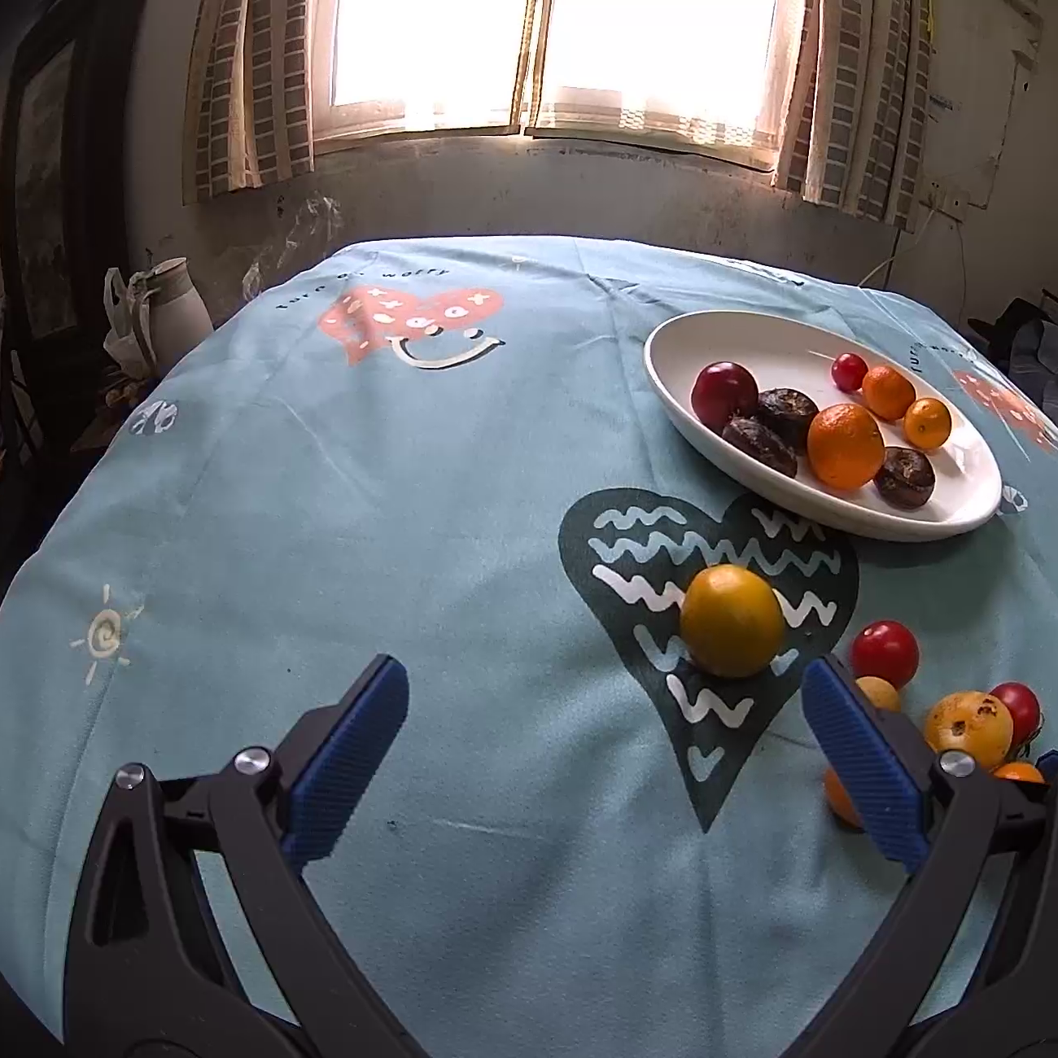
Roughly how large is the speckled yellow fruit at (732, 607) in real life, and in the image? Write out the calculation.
True size ≈ 4.1 cm
Opposite edges: (732, 565), (732, 677)
Size in pixels = 677 − 565 = 112 px
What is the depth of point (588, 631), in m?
0.183
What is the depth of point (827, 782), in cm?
14.1
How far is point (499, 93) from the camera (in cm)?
71.6
